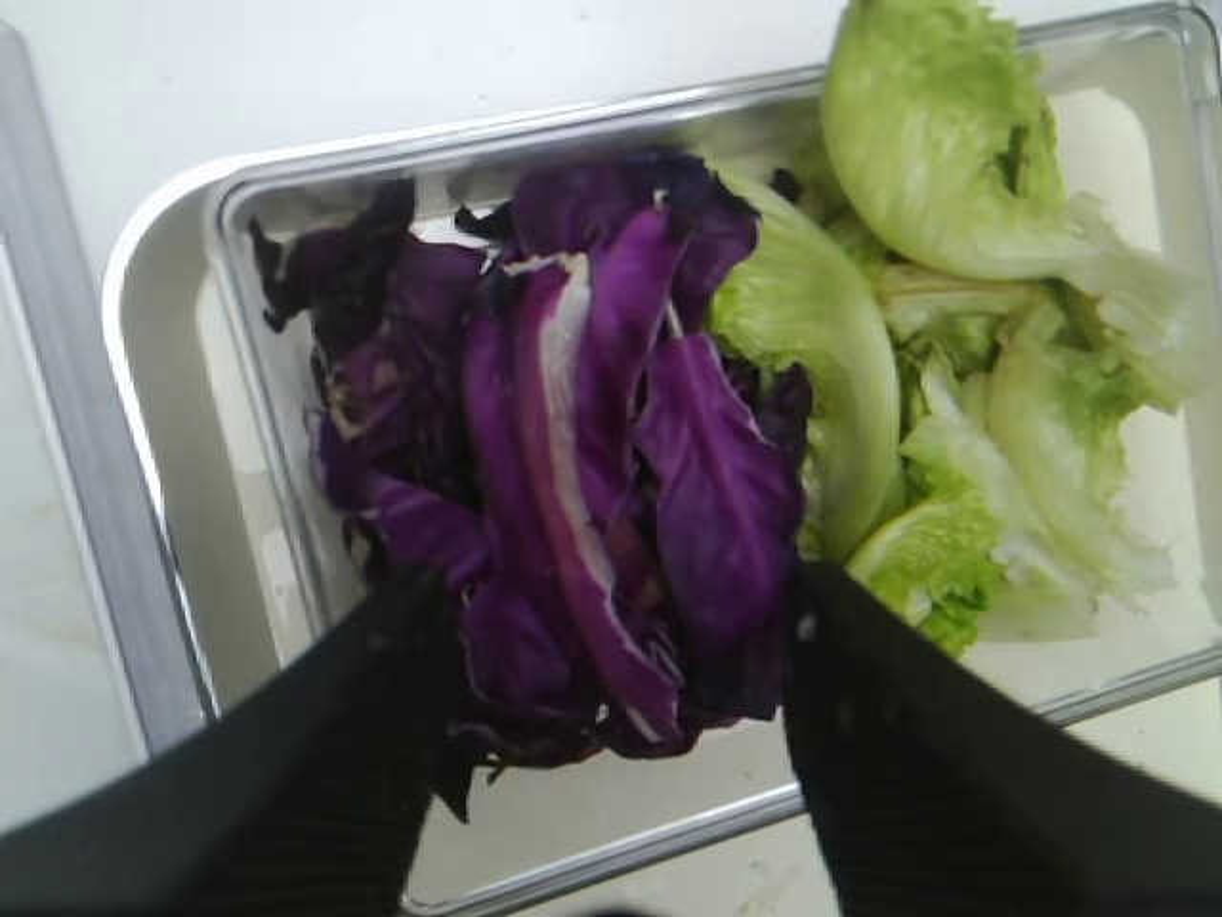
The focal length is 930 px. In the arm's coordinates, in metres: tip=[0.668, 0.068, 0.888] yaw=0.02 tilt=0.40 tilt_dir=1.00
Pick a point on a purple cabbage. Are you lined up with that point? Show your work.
Purple cabbage: at (594, 480)
Spot straight below the gripper: (550, 551)
Offset right in the image ≈ 0.009 m
Offset up in the image ≈ 0.013 m
Image right, in the arm's axes = (cos(yaw), sin(yaw)) = (cos(0.02), sin(0.02)) = (1.000, 0.020)
Image up, in the arm's axes = (-sin(yaw), cos(yaw)) = (-0.020, 1.000)
Move = offset right × image right + offset up × image up = 0.009 × (1.000, 0.020) + 0.013 × (-0.020, 1.000) = (0.009, 0.013) m
Goal = tip + move = (0.668, 0.068) + (0.009, 0.013) = (0.677, 0.081) m
Length of the move = √(0.009² + 0.013²) = 0.016 m
Lined up (within 0.02 m)? 0.016 < 0.02, so yes
